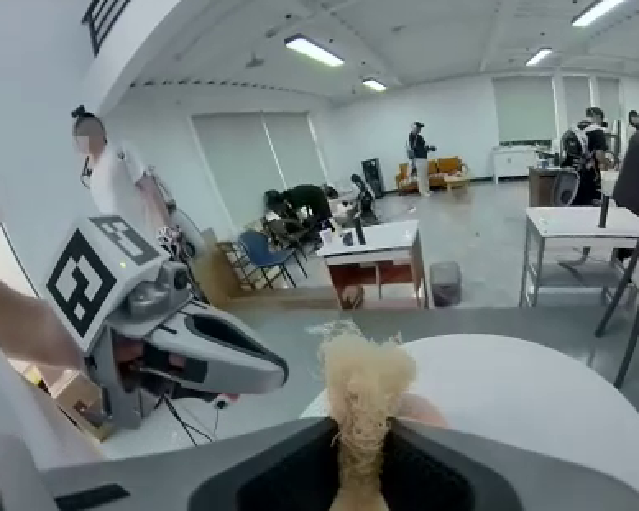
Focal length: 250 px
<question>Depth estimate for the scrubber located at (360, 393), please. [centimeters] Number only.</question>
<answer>7.8</answer>
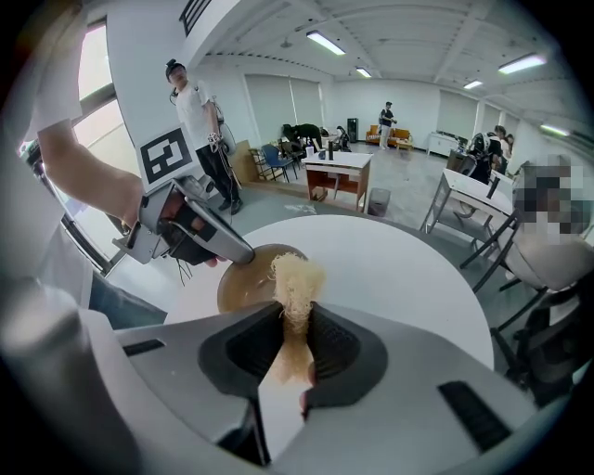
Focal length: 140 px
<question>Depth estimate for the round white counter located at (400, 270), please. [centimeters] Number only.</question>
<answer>18.2</answer>
